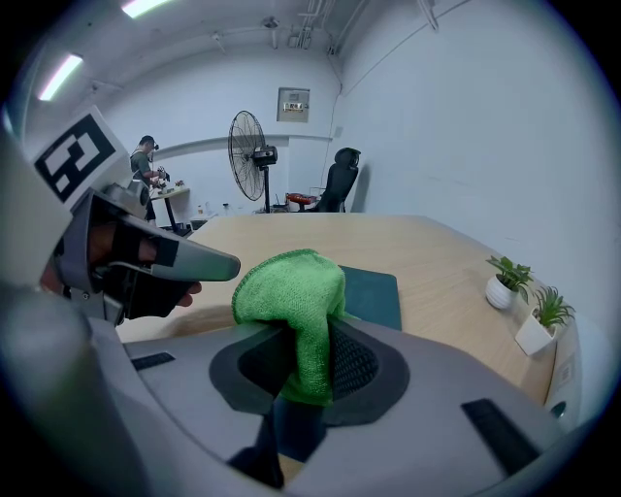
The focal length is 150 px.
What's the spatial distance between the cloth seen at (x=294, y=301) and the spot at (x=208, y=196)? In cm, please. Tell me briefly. Roughly 278.9 cm in a straight line.
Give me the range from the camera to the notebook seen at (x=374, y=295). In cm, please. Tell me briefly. Maybe 16.1 cm.
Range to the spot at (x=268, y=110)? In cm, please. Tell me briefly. 164.2 cm, roughly.
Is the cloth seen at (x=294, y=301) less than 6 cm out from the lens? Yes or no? no
